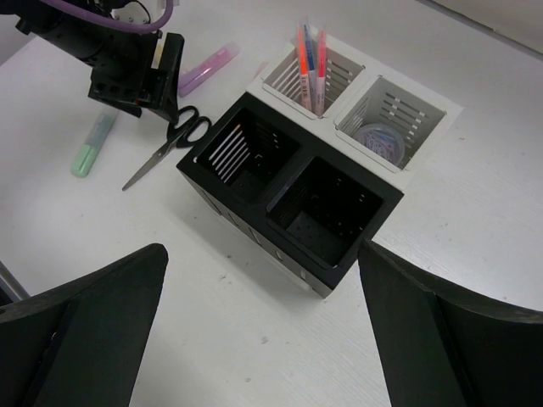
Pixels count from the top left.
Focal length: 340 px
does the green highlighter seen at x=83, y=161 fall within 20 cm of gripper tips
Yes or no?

No.

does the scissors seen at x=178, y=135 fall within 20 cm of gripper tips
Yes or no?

No.

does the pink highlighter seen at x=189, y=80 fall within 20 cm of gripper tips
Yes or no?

No.

